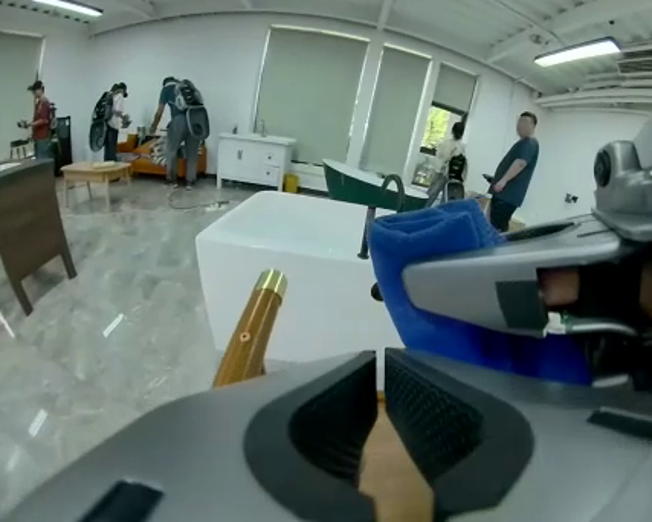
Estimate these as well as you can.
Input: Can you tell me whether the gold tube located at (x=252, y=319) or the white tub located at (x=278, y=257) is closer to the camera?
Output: the gold tube
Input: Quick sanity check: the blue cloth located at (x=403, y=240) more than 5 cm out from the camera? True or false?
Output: true
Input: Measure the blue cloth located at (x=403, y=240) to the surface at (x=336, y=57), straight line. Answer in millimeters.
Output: 3991 mm
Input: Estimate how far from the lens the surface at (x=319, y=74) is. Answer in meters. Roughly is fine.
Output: 2.89 m
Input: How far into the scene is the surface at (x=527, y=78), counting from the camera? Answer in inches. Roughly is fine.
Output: 82 in
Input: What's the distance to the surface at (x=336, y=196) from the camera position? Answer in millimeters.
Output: 2491 mm
